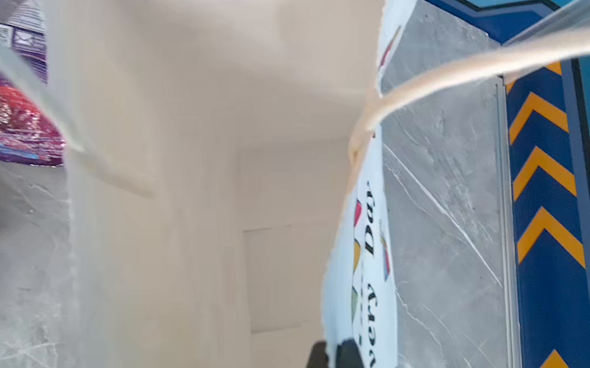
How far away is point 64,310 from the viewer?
0.972ft

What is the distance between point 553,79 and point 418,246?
0.332 meters

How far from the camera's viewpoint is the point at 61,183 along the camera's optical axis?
0.307 metres

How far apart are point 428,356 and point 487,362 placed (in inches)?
3.26

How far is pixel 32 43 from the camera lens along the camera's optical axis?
26.6 cm

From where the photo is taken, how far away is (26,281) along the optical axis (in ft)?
0.954

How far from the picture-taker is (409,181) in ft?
1.411

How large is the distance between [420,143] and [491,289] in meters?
0.178

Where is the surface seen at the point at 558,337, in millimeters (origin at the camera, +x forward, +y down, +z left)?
(472, 174, -323)

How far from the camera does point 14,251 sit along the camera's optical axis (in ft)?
0.953

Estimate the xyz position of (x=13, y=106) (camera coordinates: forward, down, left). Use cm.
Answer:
(26.8, -4.9, 17.9)

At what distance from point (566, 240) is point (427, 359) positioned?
9.62 inches

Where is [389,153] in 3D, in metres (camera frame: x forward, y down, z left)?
(0.426, -0.033, -0.106)

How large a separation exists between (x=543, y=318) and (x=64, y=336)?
1.691ft

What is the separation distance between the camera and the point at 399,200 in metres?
0.420

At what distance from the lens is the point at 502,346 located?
44.2 cm

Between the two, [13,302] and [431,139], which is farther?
[431,139]

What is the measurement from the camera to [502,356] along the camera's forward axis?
43.9cm

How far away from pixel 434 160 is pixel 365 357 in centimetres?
37.8
